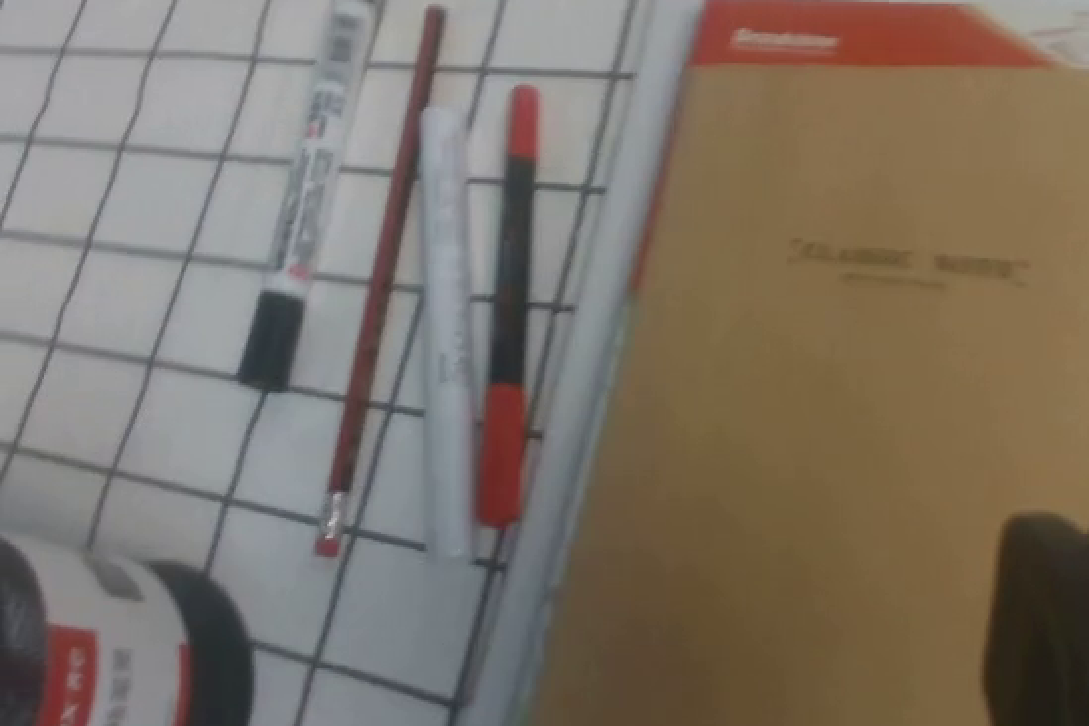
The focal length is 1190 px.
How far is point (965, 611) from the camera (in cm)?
27.3
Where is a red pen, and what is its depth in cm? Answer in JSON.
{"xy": [504, 397], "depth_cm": 34.5}
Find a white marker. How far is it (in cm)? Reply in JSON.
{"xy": [443, 129], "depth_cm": 38.0}
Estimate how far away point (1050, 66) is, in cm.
31.7
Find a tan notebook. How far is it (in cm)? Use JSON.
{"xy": [937, 290], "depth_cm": 29.8}
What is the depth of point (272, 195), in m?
0.412
